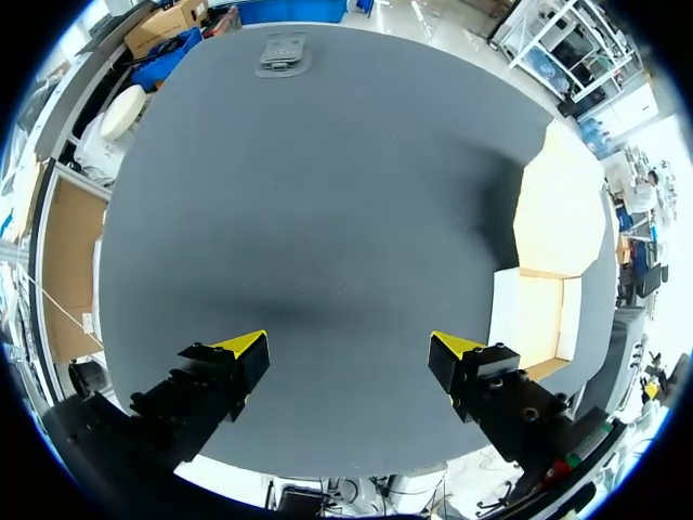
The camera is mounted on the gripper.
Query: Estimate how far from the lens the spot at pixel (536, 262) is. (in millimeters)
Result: 197 millimeters
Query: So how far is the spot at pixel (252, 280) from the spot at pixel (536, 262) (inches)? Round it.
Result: 12 inches
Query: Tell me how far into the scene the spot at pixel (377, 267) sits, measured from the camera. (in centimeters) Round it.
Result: 22 centimeters
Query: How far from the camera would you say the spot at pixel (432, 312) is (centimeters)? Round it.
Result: 22 centimeters
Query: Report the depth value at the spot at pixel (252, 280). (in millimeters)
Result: 200 millimeters
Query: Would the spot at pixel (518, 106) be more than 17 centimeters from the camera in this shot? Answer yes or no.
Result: yes
